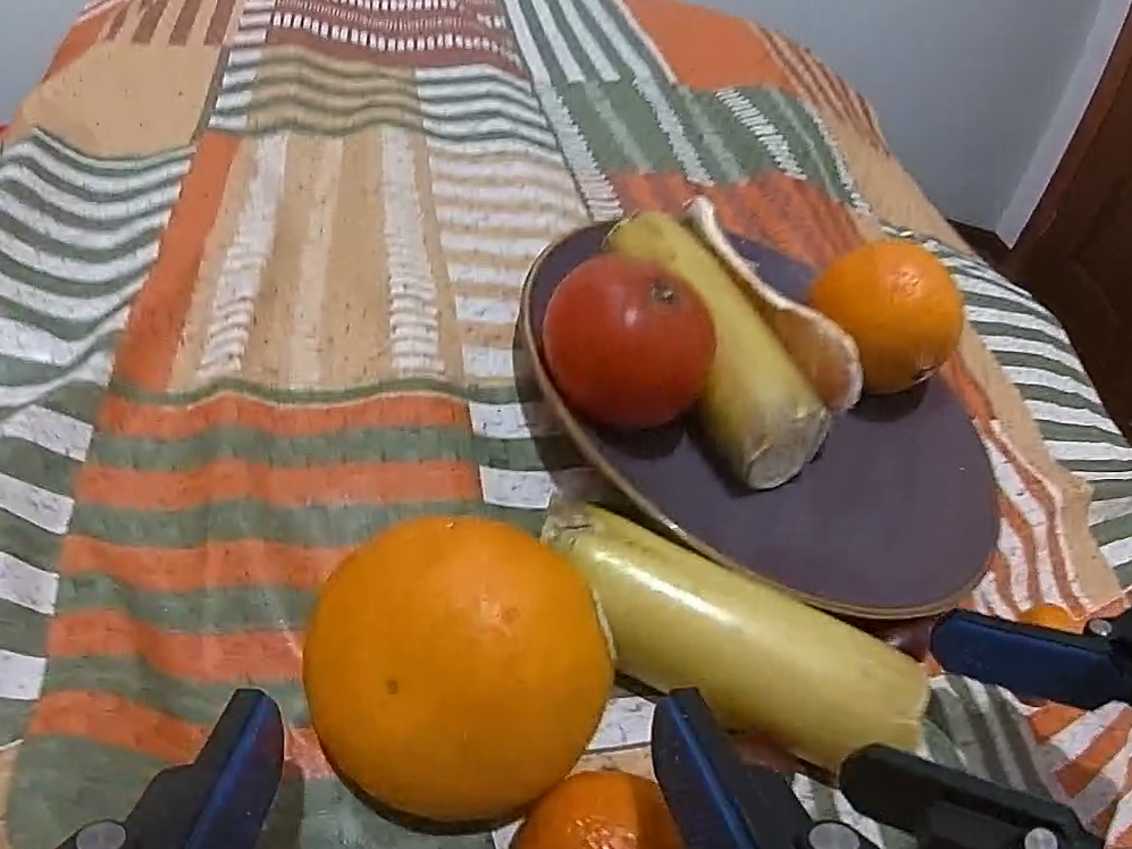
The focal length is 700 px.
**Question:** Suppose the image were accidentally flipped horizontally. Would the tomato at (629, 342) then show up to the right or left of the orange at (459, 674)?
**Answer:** left

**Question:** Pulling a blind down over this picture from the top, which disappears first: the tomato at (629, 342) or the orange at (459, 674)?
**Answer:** the tomato

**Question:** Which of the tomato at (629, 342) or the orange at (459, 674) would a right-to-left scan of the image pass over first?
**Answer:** the tomato

